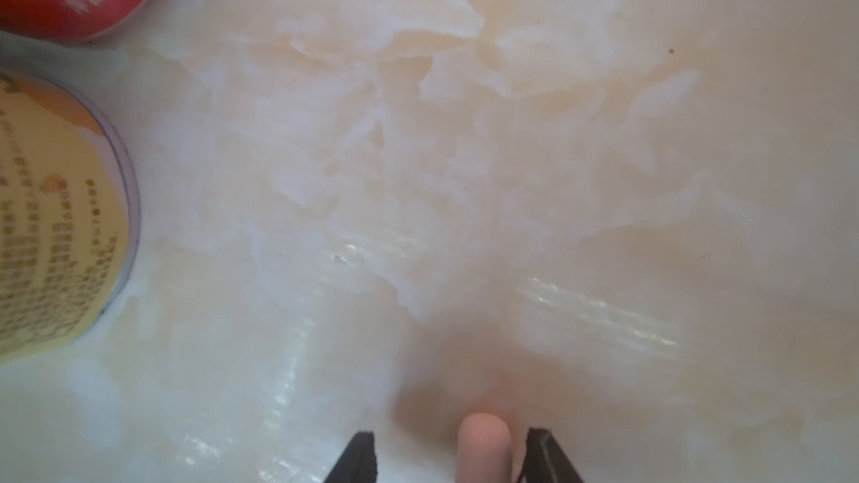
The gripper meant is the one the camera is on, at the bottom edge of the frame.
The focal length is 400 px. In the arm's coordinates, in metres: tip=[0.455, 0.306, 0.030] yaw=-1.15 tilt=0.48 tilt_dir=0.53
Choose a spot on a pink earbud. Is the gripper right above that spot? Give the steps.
Pink earbud: pixel (483, 472)
Where the gripper would land: (451, 434)
Offset right in the image ≈ 0.008 m
Offset up in the image ≈ -0.006 m
Image right, in the arm's axes = (cos(yaw), sin(yaw)) = (cos(-1.15), sin(-1.15)) = (0.408, -0.913)
Image up, in the arm's axes = (-sin(yaw), cos(yaw)) = (0.913, 0.408)
Move = offset right * image right + offset up * image up = 0.008 * (0.408, -0.913) + (-0.006) * (0.913, 0.408) = (-0.002, -0.010) m
Goal = tip + move = (0.455, 0.306) + (-0.002, -0.010) = (0.453, 0.296) m
Length of the move = sqrt((-0.002)^2 + (-0.010)^2) = 0.010 m
Lined up (within 0.02 m)? 0.010 < 0.02, so yes
